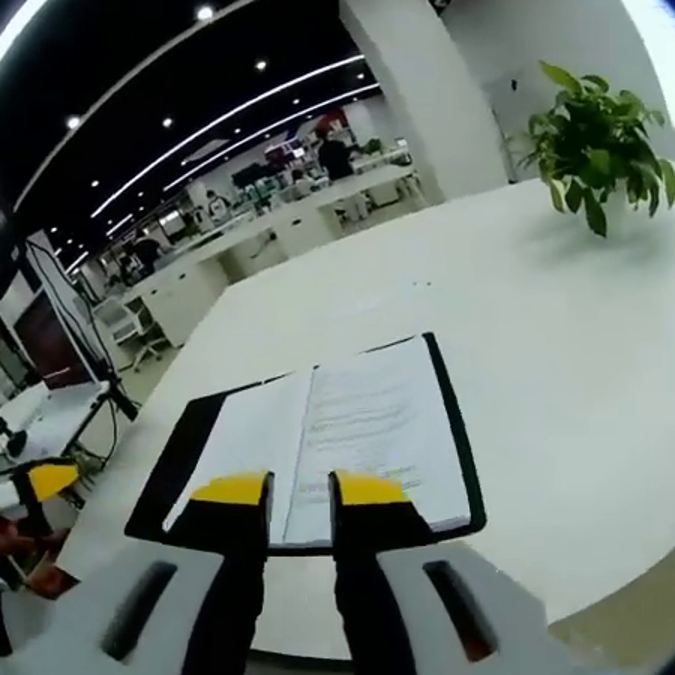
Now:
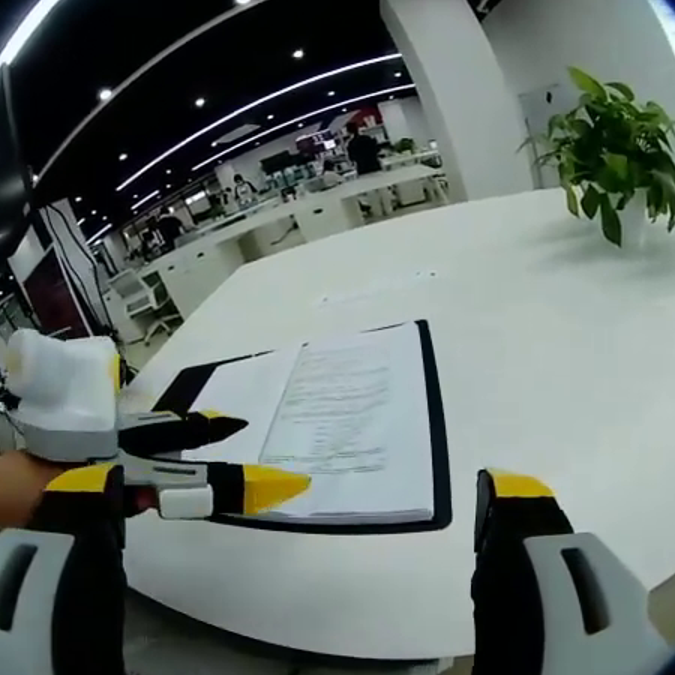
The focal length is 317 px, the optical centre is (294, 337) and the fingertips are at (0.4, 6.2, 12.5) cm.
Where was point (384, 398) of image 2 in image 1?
[406, 415]
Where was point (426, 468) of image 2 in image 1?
[458, 479]
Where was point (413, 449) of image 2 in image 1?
[442, 463]
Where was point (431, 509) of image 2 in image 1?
[468, 515]
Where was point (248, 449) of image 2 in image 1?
[281, 480]
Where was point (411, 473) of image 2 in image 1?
[444, 485]
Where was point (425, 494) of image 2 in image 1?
[460, 502]
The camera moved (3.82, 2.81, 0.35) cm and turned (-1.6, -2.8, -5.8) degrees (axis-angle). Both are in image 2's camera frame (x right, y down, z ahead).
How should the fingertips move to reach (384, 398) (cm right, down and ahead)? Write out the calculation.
Match in image 1: (406, 415)
Lens distortion: too large to triangulate
Depth by eye ≈ 34.1 cm
Right of the camera ≈ 10.1 cm
Down from the camera ≈ 6.8 cm
From the fingertips = (right, down, depth) − fingertips = (10.1, 6.8, 34.1) − (0.4, 6.2, 12.5) = (9.7, 0.6, 21.6) cm
Would the fingertips close on that exact spot? no
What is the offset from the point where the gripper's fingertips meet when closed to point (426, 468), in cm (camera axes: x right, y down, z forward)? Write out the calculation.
Match in image 1: (458, 479)
Lens distortion: too large to triangulate
Depth by eye ≈ 24.3 cm
Right of the camera ≈ 11.5 cm
Down from the camera ≈ 11.5 cm
From the fingertips = (right, down, depth) − fingertips = (11.5, 11.5, 24.3) − (0.4, 6.2, 12.5) = (11.1, 5.3, 11.8) cm
Would the fingertips close on that exact spot? no
